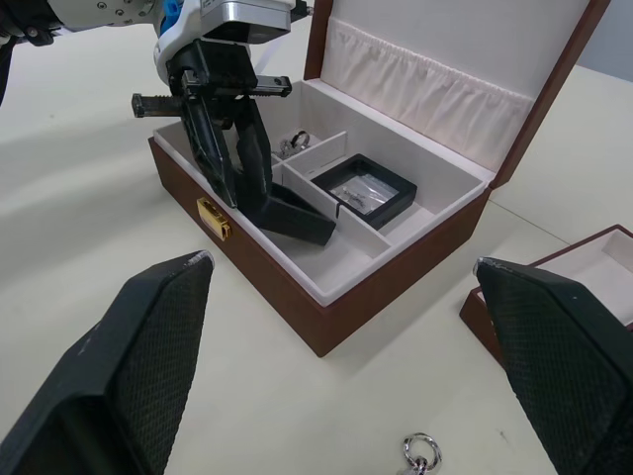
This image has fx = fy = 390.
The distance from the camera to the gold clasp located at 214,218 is 10.3 inches.
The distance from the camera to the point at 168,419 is 2.9 inches.
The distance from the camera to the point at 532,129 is 10.4 inches.
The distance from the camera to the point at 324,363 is 9.6 inches.
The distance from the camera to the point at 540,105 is 9.9 inches.
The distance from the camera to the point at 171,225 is 12.7 inches.
